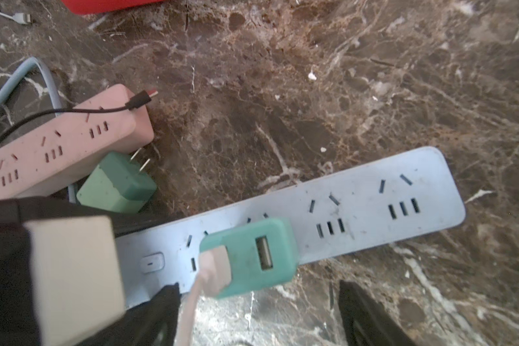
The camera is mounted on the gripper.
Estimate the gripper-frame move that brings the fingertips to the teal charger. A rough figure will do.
0 mm to the right, 7 mm up, 19 mm forward
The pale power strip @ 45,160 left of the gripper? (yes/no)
Yes
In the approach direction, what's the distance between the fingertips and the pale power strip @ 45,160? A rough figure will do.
About 97 mm
